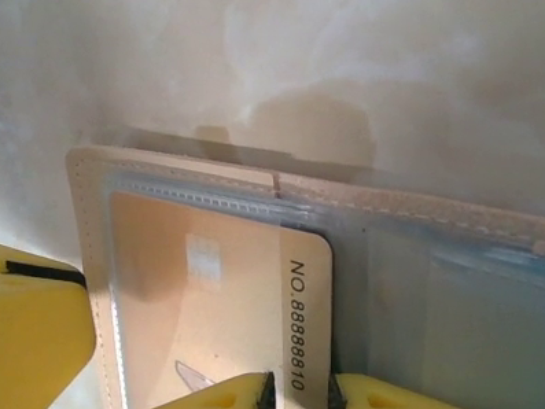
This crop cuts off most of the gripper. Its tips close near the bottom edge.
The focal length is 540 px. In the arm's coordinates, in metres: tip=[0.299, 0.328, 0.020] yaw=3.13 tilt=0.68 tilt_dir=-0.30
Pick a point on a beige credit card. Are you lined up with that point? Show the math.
Beige credit card: at (223, 295)
Spot straight below the gripper: (304, 399)
Offset right in the picture ≈ -0.018 m
Offset up in the picture ≈ 0.014 m
Picture right, in the arm's axes = (cos(yaw), sin(yaw)) = (cos(3.13), sin(3.13)) = (-1.000, 0.012)
Picture up, in the arm's axes = (-sin(yaw), cos(yaw)) = (-0.012, -1.000)
Move = offset right × picture right + offset up × picture up = -0.018 × (-1.000, 0.012) + 0.014 × (-0.012, -1.000) = (0.018, -0.014) m
Target = tip + move = (0.299, 0.328) + (0.018, -0.014) = (0.317, 0.314) m
Distance to move = √(0.018² + (-0.014)²) = 0.023 m
Lined up (within 0.02 m)? 0.023 ≥ 0.02, so no
